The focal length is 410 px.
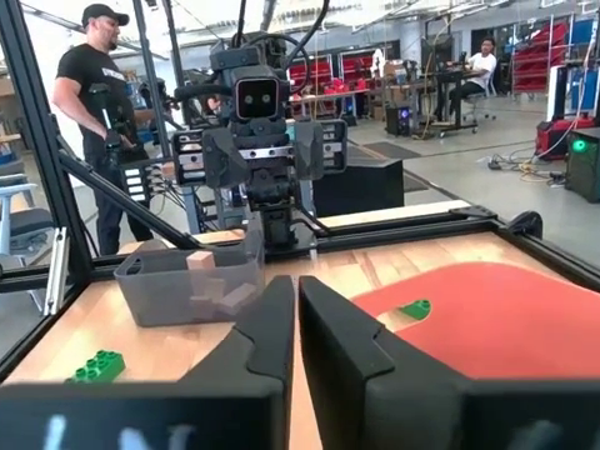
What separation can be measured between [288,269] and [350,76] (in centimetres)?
487.1

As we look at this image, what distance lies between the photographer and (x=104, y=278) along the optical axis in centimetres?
68.6

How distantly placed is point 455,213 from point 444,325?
1.505ft

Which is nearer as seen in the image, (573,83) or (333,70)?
(573,83)

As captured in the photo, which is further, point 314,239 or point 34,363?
point 314,239

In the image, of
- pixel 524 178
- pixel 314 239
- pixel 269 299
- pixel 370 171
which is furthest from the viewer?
pixel 524 178

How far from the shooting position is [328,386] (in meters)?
0.082

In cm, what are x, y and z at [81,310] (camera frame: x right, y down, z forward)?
(-33.7, 13.2, 59.2)

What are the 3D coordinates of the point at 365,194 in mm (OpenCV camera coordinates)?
(391, -187, 2496)

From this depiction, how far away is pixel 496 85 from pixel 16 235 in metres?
5.405

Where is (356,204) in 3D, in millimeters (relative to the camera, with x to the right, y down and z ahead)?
(343, -128, 2523)

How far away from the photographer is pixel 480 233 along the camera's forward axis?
0.708 metres

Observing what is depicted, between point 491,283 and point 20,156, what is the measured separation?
4279 mm

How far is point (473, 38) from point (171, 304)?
5590 millimetres

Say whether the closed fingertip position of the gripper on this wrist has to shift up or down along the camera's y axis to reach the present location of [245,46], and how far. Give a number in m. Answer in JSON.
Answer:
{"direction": "up", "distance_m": 0.209}

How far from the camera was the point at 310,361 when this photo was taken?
0.304ft

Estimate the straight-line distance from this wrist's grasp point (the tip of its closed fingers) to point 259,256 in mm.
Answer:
421

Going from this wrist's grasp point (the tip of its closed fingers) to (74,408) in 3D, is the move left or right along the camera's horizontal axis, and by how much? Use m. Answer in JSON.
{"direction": "left", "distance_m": 0.019}

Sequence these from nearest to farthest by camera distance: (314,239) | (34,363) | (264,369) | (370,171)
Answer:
(264,369)
(34,363)
(314,239)
(370,171)

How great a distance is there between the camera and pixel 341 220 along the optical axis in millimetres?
841

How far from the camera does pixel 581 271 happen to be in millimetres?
519

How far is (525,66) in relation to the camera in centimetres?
514.2

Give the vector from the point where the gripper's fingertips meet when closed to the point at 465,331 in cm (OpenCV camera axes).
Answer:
(13.9, 7.3, 24.5)

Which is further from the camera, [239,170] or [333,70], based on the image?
[333,70]

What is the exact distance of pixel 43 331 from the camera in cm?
54.2

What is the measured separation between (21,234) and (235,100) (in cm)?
233.9

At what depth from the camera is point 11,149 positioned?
351.4cm
